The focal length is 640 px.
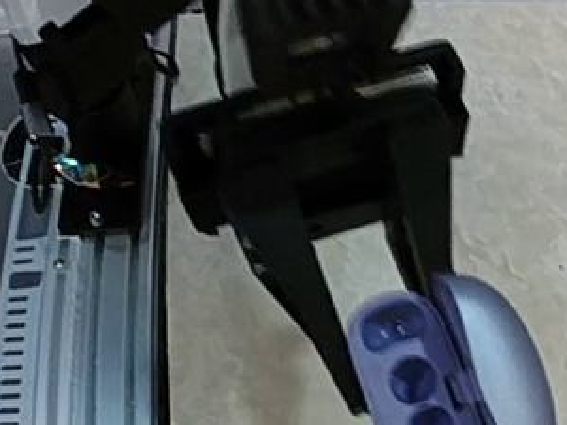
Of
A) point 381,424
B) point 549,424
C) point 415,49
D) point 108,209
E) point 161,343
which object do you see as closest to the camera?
point 549,424

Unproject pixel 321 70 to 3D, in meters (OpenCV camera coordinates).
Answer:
(0.009, -0.034, 0.151)

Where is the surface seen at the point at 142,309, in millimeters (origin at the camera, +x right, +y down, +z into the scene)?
(-106, 71, 469)

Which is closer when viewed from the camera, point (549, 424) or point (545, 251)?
point (549, 424)

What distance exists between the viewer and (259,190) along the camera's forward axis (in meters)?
0.187

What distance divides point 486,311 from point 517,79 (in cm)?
48.1

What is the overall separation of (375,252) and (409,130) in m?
0.304

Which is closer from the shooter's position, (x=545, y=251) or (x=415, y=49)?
(x=415, y=49)

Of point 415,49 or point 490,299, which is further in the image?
point 415,49

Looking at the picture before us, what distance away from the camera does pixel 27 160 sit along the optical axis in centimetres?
55.0

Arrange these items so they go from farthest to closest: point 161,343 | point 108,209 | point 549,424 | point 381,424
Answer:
point 108,209, point 161,343, point 381,424, point 549,424

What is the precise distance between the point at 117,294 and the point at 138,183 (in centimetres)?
9.6

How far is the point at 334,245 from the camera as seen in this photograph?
0.490m

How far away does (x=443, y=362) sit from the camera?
0.165m

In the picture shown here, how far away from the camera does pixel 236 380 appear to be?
1.437ft

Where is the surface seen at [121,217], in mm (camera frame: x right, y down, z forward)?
(-128, 3, 500)

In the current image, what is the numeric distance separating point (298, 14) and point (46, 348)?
404 millimetres

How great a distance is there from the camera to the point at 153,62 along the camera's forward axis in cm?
55.8

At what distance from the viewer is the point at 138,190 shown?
0.517 metres

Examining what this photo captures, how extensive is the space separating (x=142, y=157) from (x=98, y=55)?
12.2 cm

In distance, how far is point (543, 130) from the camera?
541 millimetres

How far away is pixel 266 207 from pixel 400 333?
5.2cm

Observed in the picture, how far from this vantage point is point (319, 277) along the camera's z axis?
0.598 ft
